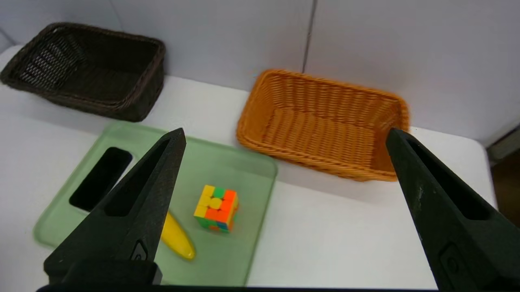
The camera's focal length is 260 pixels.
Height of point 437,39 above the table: 21.7 cm
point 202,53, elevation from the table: 9.6 cm
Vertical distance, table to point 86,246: 40.0 cm
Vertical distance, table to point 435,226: 38.6 cm
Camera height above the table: 46.6 cm
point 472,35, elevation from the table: 23.2 cm
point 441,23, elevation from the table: 24.3 cm
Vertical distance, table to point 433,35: 22.2 cm
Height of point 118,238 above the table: 39.9 cm
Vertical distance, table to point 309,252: 0.0 cm
